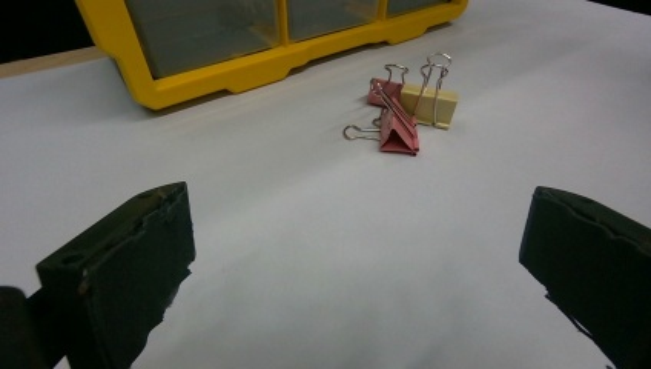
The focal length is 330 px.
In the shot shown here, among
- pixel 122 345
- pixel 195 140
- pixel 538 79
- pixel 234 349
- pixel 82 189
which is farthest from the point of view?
pixel 538 79

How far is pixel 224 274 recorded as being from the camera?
0.169 metres

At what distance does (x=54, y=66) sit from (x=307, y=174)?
29.8cm

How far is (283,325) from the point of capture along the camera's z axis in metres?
0.151

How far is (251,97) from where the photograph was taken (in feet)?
0.951

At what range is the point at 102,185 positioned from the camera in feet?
0.693

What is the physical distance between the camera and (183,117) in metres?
0.266

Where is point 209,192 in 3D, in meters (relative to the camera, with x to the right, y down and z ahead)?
(-0.073, 0.005, 0.209)

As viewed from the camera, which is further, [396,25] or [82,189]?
[396,25]

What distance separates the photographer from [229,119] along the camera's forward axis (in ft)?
0.875

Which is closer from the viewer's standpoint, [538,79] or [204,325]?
[204,325]

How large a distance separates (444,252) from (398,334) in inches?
2.12

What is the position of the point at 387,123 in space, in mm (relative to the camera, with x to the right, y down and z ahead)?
(46, -45, 245)

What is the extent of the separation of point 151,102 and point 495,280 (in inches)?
10.29

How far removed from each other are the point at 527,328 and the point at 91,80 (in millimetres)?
379

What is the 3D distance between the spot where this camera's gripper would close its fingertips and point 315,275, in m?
0.070

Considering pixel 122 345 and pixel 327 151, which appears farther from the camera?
pixel 327 151

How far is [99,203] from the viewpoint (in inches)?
7.88

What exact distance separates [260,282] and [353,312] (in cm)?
4.8

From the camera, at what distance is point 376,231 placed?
0.624 feet

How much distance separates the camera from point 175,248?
0.083m

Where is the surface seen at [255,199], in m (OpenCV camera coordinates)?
(-0.043, 0.009, 0.206)

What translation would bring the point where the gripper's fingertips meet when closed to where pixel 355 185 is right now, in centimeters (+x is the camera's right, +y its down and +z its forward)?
(1.0, -0.7, 10.3)

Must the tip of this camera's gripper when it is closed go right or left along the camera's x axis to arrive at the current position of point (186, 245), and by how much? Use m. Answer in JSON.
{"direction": "left", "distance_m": 0.046}

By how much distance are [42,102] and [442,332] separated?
0.346 meters

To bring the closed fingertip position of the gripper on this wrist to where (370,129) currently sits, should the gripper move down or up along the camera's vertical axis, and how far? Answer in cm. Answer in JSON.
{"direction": "up", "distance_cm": 5.0}

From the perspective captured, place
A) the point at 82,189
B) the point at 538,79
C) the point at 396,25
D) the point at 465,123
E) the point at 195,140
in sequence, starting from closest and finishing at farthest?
the point at 82,189 → the point at 195,140 → the point at 465,123 → the point at 538,79 → the point at 396,25
